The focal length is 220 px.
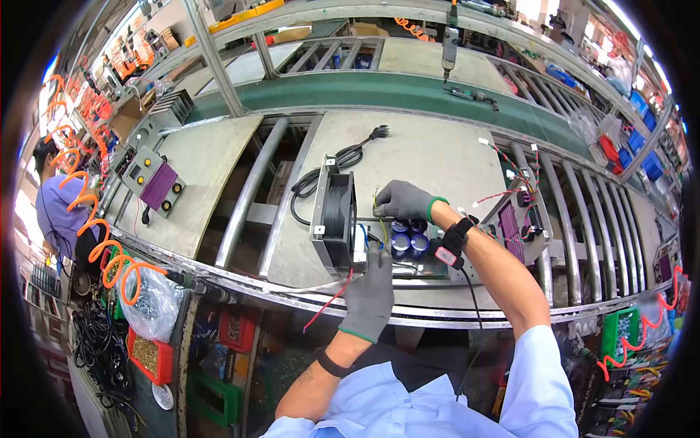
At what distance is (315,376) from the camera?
30.4 cm

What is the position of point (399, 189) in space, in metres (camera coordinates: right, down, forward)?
(0.079, -0.062, 0.399)

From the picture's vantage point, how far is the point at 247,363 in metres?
0.712

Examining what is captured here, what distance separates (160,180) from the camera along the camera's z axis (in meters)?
0.510

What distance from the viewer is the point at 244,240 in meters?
1.040

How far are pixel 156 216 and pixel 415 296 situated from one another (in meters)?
0.906

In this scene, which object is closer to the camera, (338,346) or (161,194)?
(338,346)

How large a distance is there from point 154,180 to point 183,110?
690 mm

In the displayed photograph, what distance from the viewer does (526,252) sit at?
0.310 meters

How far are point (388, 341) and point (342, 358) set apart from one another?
13.94 inches

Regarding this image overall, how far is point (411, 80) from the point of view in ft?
2.699

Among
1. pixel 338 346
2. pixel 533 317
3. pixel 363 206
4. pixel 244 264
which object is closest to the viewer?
pixel 533 317

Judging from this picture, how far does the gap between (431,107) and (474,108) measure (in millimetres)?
192

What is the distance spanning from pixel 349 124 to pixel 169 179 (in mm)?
639

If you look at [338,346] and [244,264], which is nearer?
[338,346]

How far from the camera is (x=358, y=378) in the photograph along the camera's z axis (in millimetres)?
470

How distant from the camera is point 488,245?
0.292 metres

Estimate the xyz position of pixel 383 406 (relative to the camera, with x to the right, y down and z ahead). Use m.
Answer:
(0.063, 0.414, 0.381)

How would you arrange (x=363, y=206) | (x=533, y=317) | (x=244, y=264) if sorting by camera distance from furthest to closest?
(x=244, y=264), (x=363, y=206), (x=533, y=317)

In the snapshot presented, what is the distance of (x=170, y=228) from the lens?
0.569 m

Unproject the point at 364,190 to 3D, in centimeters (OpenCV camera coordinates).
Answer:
(2.0, -8.2, 55.7)

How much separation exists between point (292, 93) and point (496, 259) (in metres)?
0.956

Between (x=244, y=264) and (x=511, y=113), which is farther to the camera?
(x=244, y=264)
